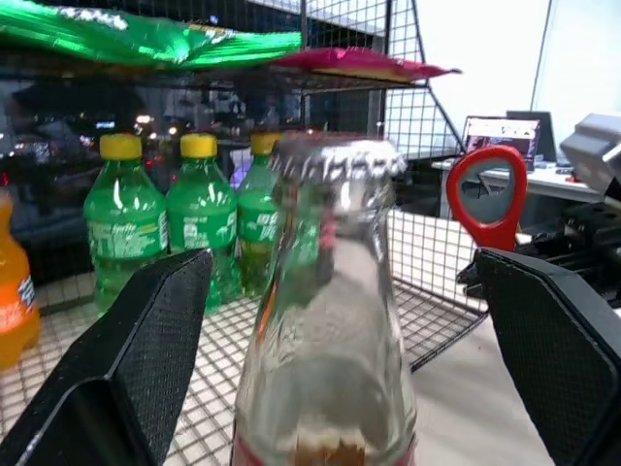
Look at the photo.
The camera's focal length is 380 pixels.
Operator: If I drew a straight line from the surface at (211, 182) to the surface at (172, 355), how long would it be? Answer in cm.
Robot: 27.6 centimeters.
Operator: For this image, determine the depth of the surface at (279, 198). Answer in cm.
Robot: 8.5 centimeters.
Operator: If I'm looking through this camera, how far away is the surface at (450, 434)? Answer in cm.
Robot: 22.3 centimeters.
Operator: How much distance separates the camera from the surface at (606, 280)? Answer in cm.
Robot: 19.7 centimeters.
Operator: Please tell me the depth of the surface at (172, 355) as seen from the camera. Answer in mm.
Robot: 73 millimeters.
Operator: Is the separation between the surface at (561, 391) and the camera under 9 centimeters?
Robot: Yes.
